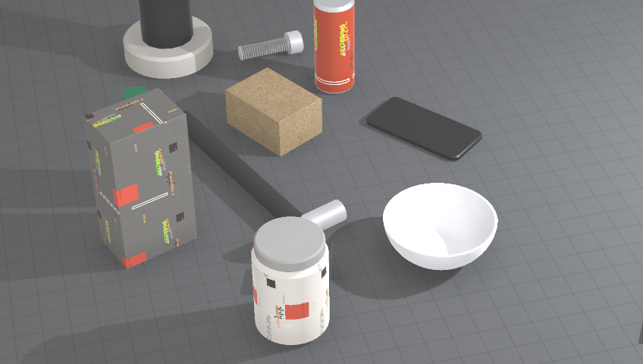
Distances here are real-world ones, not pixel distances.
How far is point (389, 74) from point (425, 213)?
0.316 metres

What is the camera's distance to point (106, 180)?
1494 millimetres

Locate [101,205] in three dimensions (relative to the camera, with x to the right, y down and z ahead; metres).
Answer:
(-0.248, 0.027, 1.541)

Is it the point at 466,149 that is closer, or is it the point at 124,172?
the point at 124,172

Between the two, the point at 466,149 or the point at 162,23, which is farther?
the point at 162,23

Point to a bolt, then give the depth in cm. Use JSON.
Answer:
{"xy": [274, 46], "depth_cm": 187.4}

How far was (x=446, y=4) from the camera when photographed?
1991 millimetres

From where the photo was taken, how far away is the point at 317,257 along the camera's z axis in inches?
54.74

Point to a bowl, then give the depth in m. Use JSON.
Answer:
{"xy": [440, 225], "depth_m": 1.594}

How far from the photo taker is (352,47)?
1782 mm

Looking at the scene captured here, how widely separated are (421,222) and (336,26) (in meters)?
0.307

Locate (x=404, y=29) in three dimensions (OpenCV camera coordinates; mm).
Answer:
(118, -218, 1941)

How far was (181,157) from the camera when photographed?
150.9cm

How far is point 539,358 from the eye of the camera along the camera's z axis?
1.435 m

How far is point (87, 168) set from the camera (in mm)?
1697

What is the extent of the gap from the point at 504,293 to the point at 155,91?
1.470 ft

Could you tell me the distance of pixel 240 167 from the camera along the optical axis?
65.11 inches

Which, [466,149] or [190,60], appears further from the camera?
[190,60]

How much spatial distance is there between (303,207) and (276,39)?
340 millimetres
